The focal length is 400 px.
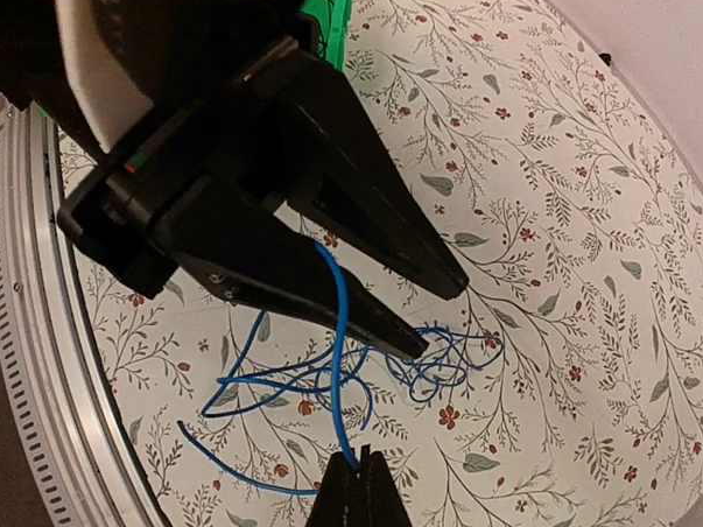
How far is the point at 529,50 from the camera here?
428 millimetres

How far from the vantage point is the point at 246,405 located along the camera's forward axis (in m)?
0.301

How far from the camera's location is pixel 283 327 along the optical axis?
12.63 inches

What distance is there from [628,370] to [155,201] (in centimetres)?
40.6

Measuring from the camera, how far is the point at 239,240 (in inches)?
3.86

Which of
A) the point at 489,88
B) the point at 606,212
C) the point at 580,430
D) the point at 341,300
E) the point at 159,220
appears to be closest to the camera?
the point at 159,220

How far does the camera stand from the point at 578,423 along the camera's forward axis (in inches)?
11.73

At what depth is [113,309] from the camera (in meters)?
0.320

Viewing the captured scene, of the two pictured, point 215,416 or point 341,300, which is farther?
point 215,416

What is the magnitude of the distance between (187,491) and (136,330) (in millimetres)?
147

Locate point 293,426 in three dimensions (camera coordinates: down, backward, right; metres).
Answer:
(0.130, -0.297, -0.047)

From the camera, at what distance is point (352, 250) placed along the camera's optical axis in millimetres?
341

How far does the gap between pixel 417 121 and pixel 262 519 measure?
39.6 cm

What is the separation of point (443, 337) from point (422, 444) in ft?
0.297

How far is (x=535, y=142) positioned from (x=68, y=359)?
20.56 inches

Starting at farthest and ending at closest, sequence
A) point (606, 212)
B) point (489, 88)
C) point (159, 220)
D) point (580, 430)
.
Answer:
point (489, 88) > point (606, 212) > point (580, 430) > point (159, 220)

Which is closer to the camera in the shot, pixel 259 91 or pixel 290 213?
pixel 259 91

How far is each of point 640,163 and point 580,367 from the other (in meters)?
0.268

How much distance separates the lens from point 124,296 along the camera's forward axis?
0.324 m

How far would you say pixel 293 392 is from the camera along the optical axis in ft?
1.002

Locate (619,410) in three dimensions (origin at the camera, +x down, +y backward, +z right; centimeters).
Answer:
(14.0, -30.1, 25.5)

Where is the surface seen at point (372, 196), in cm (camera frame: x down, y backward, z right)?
(-1.9, -10.9, 0.6)

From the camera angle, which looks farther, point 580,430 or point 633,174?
point 633,174
